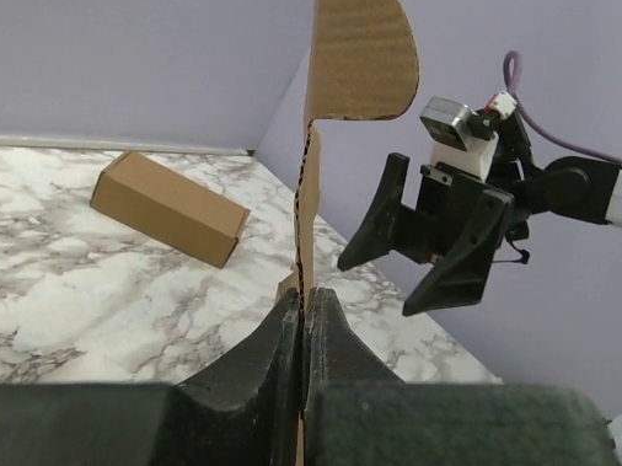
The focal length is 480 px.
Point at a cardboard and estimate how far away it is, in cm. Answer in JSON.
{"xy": [139, 192], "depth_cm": 58.1}
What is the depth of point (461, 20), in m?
0.81
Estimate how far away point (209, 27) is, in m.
0.76
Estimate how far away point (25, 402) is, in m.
0.03
